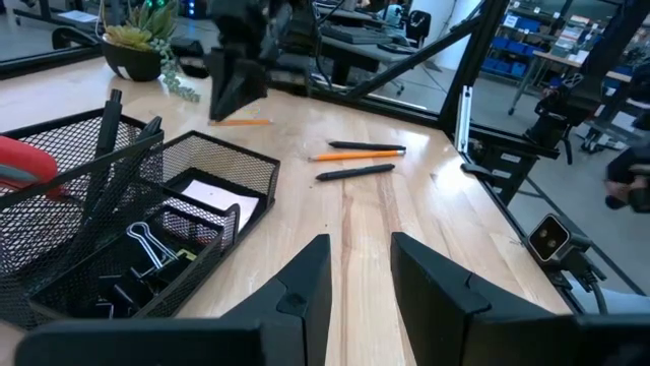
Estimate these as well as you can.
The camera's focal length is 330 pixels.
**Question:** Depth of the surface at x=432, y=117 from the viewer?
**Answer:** Judging by eye, the surface at x=432, y=117 is 73.1 centimeters from the camera.

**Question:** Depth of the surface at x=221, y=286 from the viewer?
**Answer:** Judging by eye, the surface at x=221, y=286 is 24.2 centimeters from the camera.

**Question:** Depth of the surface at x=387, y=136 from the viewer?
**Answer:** Judging by eye, the surface at x=387, y=136 is 61.0 centimeters from the camera.

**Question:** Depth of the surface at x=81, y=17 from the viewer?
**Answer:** Judging by eye, the surface at x=81, y=17 is 329.9 centimeters from the camera.

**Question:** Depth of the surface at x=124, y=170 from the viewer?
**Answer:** Judging by eye, the surface at x=124, y=170 is 19.2 centimeters from the camera.

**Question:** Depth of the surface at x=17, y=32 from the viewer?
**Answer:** Judging by eye, the surface at x=17, y=32 is 302.5 centimeters from the camera.

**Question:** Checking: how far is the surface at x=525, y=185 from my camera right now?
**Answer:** The estimated depth of the surface at x=525, y=185 from the camera is 280.6 centimeters.

